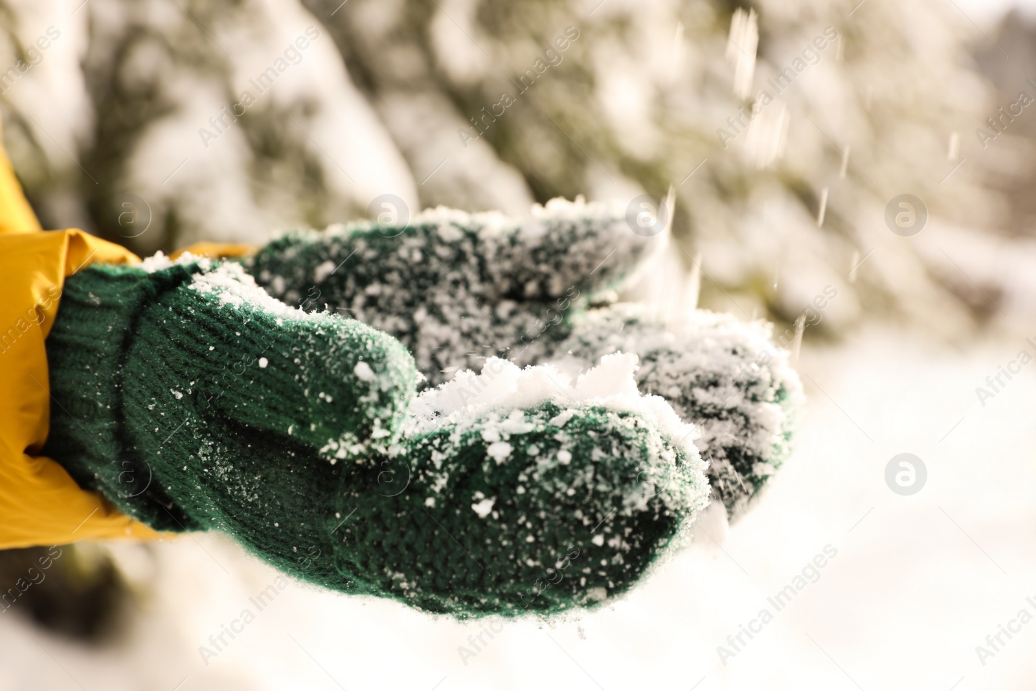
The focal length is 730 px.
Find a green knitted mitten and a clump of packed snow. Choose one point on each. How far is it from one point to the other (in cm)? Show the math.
Green knitted mitten: at (355, 447), depth ≈ 23.9 cm
Clump of packed snow: at (544, 388), depth ≈ 25.3 cm
Offset across the image ≈ 6.5 cm
Depth offset = 25.3 - 23.9 = 1.4 cm
Total distance = √(offset across the image² + depth offset²) = √(6.5² + 1.4²) = 6.6 cm
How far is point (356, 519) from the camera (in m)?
0.250
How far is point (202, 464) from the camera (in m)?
0.280
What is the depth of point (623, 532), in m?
0.230
